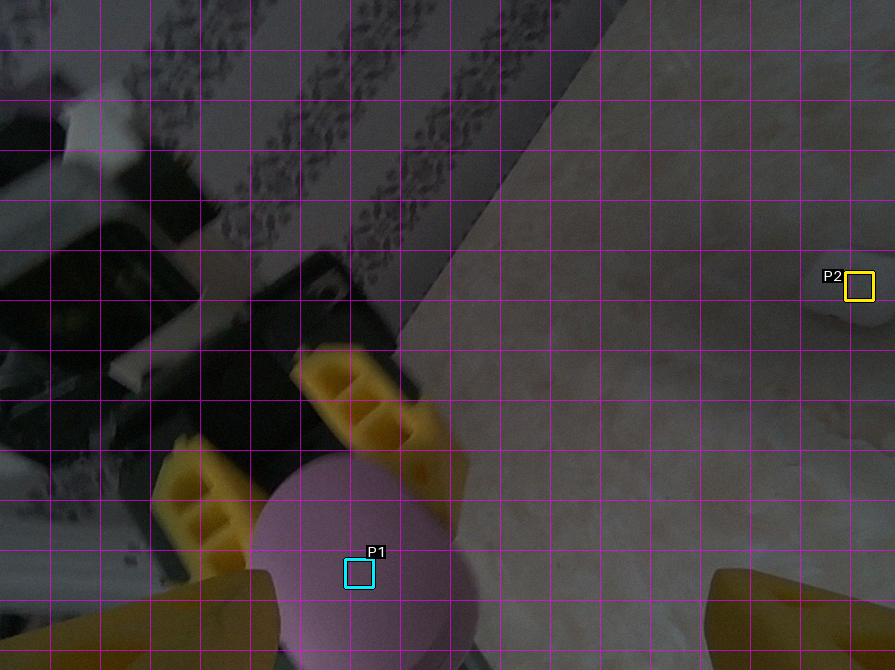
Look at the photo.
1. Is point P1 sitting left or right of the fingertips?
Left.
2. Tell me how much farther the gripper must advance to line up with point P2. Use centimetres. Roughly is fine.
28 cm.
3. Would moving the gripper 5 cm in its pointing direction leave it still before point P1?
No.
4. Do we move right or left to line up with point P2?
Right.
